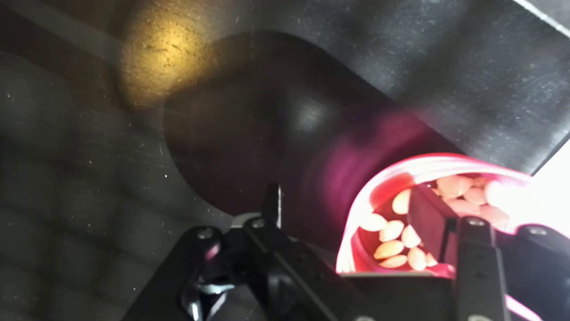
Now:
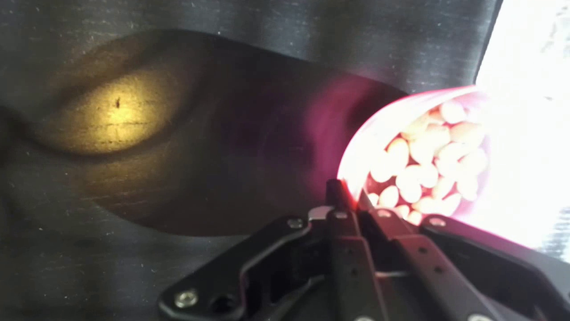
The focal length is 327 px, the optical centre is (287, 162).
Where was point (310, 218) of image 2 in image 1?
on the gripper
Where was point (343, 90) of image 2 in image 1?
[402, 143]
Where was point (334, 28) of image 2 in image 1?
[417, 86]
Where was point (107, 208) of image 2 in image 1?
[152, 166]
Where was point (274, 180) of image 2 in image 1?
[306, 197]
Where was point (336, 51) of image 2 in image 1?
[411, 107]
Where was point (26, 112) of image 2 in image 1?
[116, 60]
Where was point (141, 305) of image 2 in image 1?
[148, 255]
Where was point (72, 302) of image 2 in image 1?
[91, 231]
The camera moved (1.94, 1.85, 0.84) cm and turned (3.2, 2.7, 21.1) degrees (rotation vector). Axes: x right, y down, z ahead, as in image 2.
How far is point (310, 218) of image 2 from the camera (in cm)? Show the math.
In image 1: it moves with the camera, so can't triangulate
Estimated depth ≈ 13.5 cm
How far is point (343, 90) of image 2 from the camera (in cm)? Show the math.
In image 1: (402, 143)
Lens distortion: small
Corrected for the turn = (402, 143) rotated by (-3.2, -2.7, -21.1) degrees = (374, 124)
Shift in y = 124 − 90 = 34 px
Pixels from centre = 124 − 162 = -38 px
Depth = (focal length × move down − pixels from centre × move ahead) / shift = (327 × 1.85 − (-38) × 0.84) / 34 = (604.95 − (-31.92)) / 34 = 636.87 / 34 = 18.7 cm
